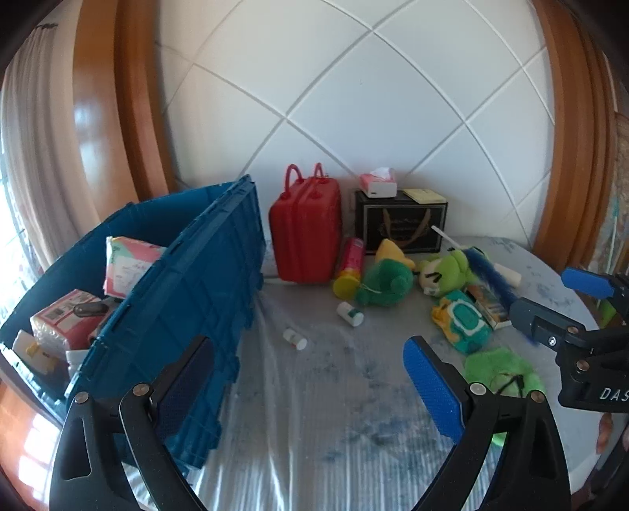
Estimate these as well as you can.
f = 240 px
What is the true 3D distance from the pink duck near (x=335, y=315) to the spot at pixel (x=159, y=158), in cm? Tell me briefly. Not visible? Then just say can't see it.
can't see it
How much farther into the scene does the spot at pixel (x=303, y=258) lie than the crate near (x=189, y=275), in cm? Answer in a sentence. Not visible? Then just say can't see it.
Taking the crate near (x=189, y=275) as the reference, the spot at pixel (x=303, y=258) is farther away by 31.1 centimetres.
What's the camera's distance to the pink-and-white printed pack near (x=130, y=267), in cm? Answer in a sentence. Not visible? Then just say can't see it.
The pink-and-white printed pack near (x=130, y=267) sits 22.9 centimetres from the camera.
